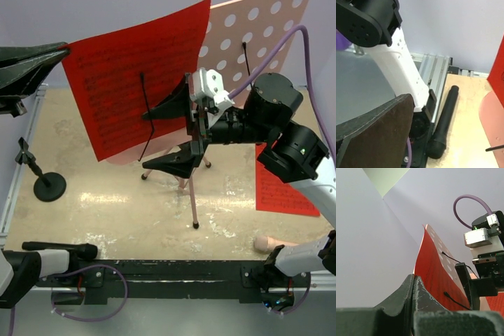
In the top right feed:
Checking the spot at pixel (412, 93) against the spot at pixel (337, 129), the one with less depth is the spot at pixel (337, 129).
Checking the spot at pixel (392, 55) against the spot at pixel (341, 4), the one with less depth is the spot at pixel (341, 4).
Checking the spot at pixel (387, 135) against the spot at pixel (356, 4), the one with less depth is the spot at pixel (387, 135).
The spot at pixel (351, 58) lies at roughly 35.6 inches from the camera.
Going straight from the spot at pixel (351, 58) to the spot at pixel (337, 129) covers 32.6 inches.
